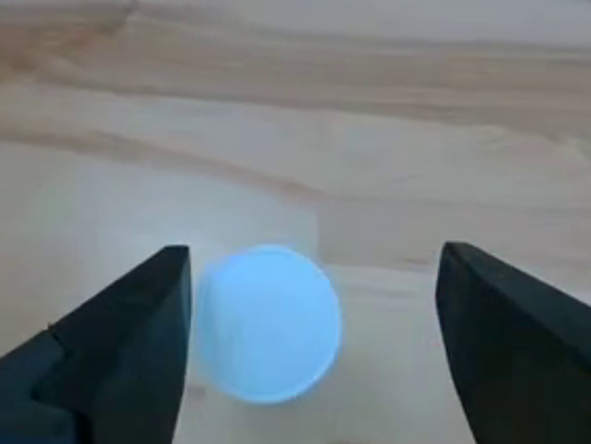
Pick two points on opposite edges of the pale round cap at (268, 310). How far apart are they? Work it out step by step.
Real span ≈ 2.6 cm
Edges: (268, 245), (268, 403)
Span in pixels = 403 − 245 = 158 px
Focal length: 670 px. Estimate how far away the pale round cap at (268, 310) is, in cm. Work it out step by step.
Distance from the camera = focal length × real span ÷ span in pixels = 670 × 2.6 ÷ 158 = 11.0 cm
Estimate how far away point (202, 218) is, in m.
0.184
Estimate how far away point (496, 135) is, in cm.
18.7
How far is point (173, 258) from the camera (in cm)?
9.9
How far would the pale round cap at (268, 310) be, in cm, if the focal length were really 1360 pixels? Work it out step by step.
Distance from the camera = focal length × real span ÷ span in pixels = 1360 × 2.6 ÷ 158 = 22.4 cm
